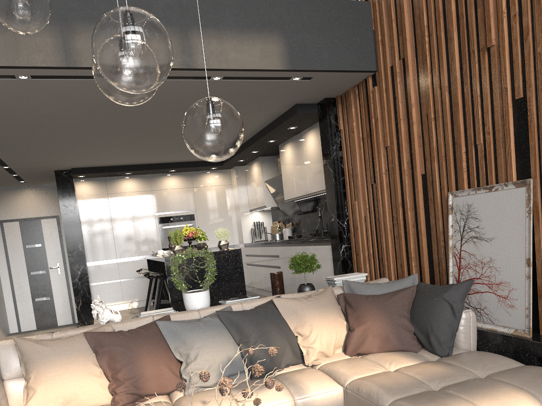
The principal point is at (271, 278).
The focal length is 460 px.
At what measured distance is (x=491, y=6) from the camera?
297cm

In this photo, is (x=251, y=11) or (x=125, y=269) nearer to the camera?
(x=251, y=11)

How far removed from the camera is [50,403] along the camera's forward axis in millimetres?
2660

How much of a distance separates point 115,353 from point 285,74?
9.04 ft

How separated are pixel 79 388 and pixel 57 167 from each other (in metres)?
5.39

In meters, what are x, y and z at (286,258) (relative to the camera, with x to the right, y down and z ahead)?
(0.22, -0.28, 6.64)

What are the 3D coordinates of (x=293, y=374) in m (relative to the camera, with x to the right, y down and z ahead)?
(0.14, 0.61, 2.94)

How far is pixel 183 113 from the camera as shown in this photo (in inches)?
192

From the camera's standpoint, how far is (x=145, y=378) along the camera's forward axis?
2.79 metres

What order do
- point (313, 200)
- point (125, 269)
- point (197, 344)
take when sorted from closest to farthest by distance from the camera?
point (197, 344)
point (313, 200)
point (125, 269)

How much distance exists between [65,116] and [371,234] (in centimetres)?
324

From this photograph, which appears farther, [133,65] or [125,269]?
[125,269]

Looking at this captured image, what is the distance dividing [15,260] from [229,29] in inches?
259

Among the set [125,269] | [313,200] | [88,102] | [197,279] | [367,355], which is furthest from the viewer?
[125,269]

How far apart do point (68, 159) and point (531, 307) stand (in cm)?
614

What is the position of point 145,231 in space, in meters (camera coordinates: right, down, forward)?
(-2.20, -0.83, 8.15)

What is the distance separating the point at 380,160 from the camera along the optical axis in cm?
433

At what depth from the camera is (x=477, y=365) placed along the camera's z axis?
2.74m

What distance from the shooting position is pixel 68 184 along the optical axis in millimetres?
7381

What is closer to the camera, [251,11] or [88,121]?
[251,11]

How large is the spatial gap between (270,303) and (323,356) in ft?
1.76

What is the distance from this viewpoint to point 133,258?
8.10m

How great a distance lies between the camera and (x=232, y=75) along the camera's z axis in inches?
154
